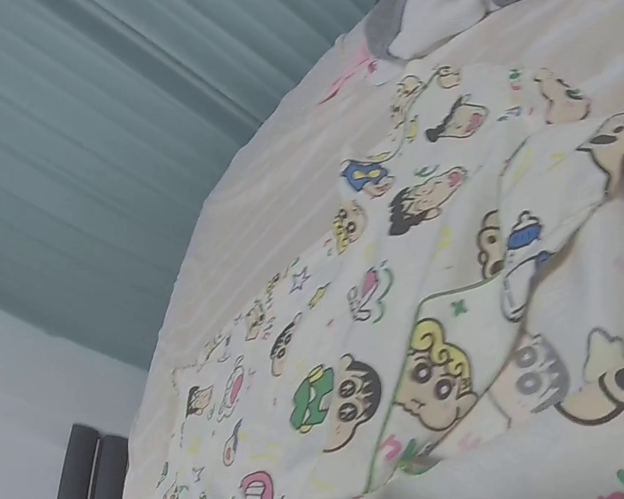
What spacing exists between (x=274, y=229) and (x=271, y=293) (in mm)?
148

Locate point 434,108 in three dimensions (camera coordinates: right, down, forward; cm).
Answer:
(9.1, -11.6, 28.3)

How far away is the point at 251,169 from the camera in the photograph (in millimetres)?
936

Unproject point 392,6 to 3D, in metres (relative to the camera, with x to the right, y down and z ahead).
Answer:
(0.075, -0.297, 0.415)

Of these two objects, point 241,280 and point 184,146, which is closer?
point 241,280

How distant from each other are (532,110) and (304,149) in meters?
0.440

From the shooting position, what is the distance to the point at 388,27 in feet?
1.407

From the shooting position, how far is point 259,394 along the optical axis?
30.3cm

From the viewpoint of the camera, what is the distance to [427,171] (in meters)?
0.247

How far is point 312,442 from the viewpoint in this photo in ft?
0.686

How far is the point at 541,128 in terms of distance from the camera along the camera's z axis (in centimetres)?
16.5

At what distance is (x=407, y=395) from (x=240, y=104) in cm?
155.1

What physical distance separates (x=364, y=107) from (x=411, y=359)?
1.299 ft

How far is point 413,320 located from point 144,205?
1.811 meters

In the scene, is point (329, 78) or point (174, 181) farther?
point (174, 181)

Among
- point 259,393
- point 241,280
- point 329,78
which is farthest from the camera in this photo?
point 329,78

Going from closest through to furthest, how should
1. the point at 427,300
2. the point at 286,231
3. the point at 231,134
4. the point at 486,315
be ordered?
the point at 486,315
the point at 427,300
the point at 286,231
the point at 231,134

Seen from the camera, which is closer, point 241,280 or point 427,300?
point 427,300

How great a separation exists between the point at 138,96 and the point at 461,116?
1.583 meters

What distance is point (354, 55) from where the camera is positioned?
2.478 ft

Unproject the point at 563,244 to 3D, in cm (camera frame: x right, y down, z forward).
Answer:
(9.4, -0.5, 12.0)

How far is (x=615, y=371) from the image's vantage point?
75mm

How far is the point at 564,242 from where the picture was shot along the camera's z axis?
0.118m
